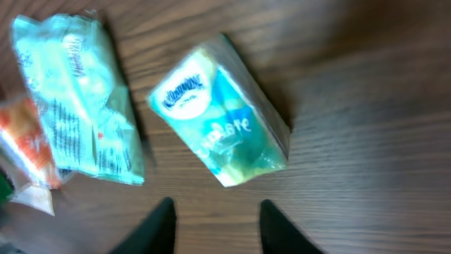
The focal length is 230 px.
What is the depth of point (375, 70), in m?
0.10
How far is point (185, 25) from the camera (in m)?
0.13
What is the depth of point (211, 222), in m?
0.22
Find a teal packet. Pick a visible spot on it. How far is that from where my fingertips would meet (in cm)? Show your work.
Where the fingertips would meet: at (223, 209), depth ≈ 9.5 cm
Teal packet: at (208, 99), depth ≈ 10.8 cm
Ahead = object depth - fingertip depth = 10.8 - 9.5 = 1.3 cm
Right of the fingertips ≈ -0.7 cm
Down from the fingertips ≈ -4.7 cm
Distance = √(ahead² + right² + down²) = √(1.3² + (-0.7)² + (-4.7)²) = 4.9 cm
